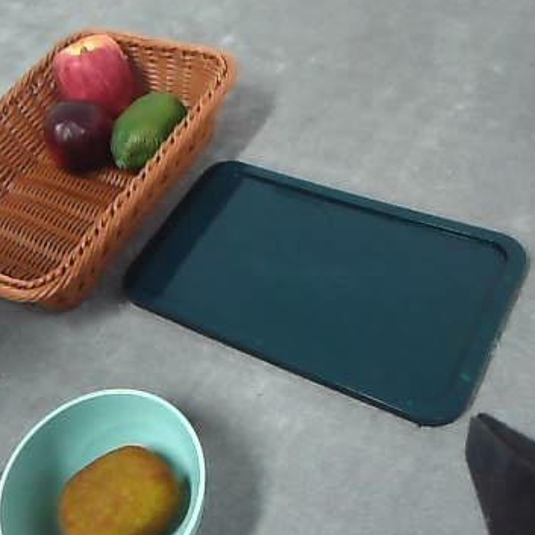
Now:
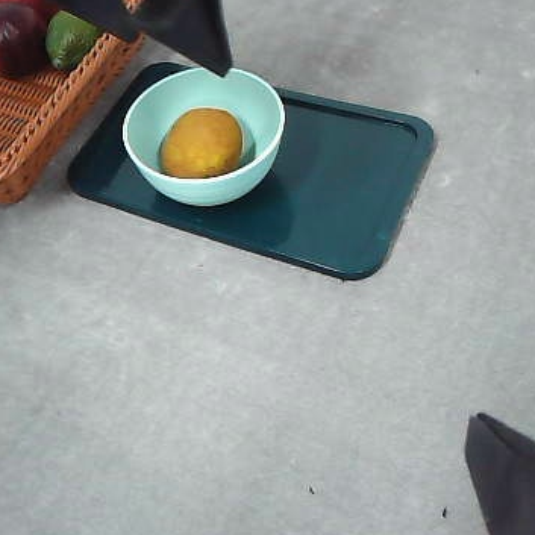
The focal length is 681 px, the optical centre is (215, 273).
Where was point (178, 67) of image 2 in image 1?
[244, 166]
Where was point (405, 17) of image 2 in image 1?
[493, 117]
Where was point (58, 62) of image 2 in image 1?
[121, 164]
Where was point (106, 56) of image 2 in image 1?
[172, 155]
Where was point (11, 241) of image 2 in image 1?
[61, 353]
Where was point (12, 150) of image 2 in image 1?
[70, 259]
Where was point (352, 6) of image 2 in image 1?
[434, 104]
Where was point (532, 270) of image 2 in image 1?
out of view
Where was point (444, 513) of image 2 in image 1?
out of view
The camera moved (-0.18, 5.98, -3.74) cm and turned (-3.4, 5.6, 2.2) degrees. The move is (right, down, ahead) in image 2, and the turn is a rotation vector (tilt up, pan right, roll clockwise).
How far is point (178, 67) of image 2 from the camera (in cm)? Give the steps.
In image 1: (244, 166)
Lens distortion: small
Corrected for the turn = (244, 166) rotated by (3.4, -5.6, -2.2) degrees = (172, 124)
Parallax in y = 124 - 67 = 57 px
Pixels from centre = 124 - 273 = -149 px
Depth = (focal length * move down - pixels from centre * move ahead) / parallax = (681 * 5.98 - (-149) * (-3.74)) / 57 = (4072.38 - 557.26) / 57 = 3515.12 / 57 = 61.7 cm
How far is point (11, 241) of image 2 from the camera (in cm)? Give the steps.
In image 1: (61, 353)
Lens distortion: small
Corrected for the turn = (61, 353) rotated by (3.4, -5.6, -2.2) degrees = (-7, 321)
Parallax in y = 321 - 241 = 80 px
Pixels from centre = 321 - 273 = 48 px
Depth = (focal length * move down - pixels from centre * move ahead) / parallax = (681 * 5.98 - 48 * (-3.74)) / 80 = (4072.38 - (-179.52)) / 80 = 4251.9 / 80 = 53.1 cm
